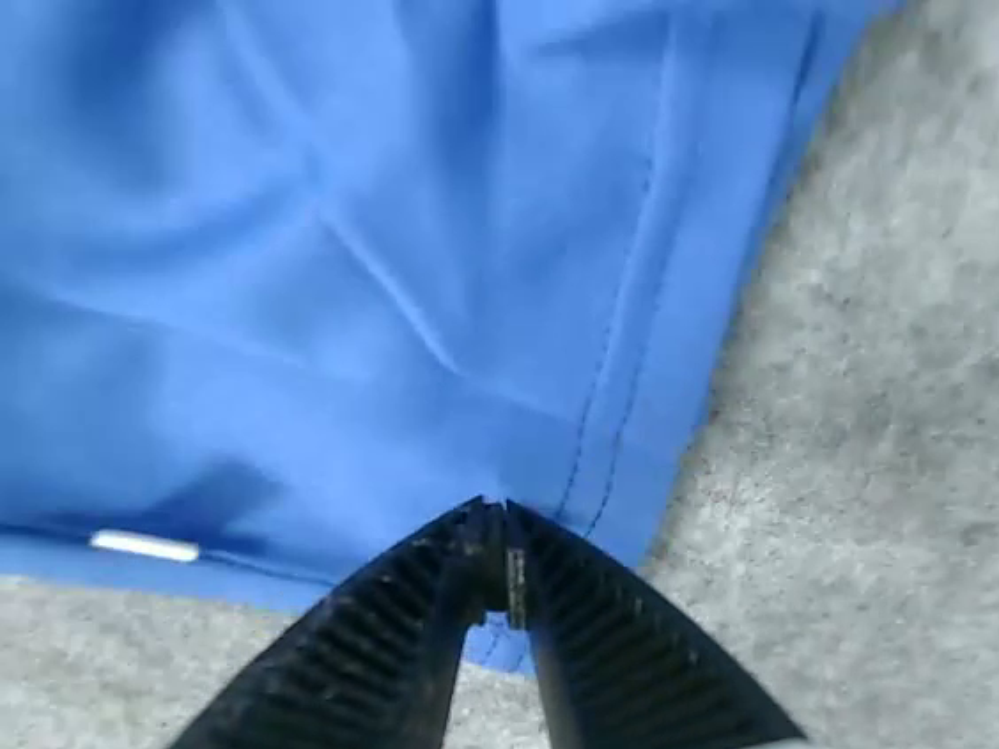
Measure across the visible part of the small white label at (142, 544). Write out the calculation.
Physical size ≈ 2.0 cm
Edges: (93, 536), (199, 554)
Size in the image = √((199 − 93)² + (554 − 536)²) = 108 px
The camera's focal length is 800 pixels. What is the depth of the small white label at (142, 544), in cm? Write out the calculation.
Depth = focal length × physical size / size in the image = 800 × 2.0 / 108 = 14.8 cm
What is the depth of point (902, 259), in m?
0.118
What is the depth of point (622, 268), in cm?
11.7
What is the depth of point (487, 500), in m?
0.137
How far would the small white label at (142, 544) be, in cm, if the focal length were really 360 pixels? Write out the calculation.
Depth = focal length × physical size / size in the image = 360 × 2.0 / 108 = 6.7 cm
